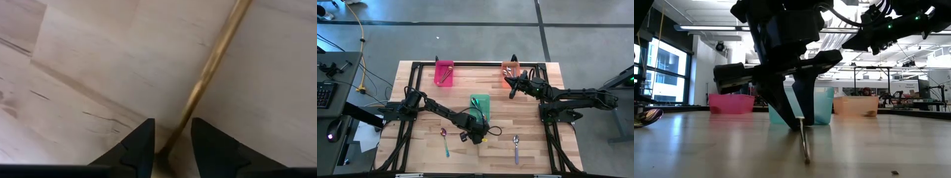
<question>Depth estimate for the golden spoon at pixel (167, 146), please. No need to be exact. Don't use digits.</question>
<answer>eleven centimetres</answer>
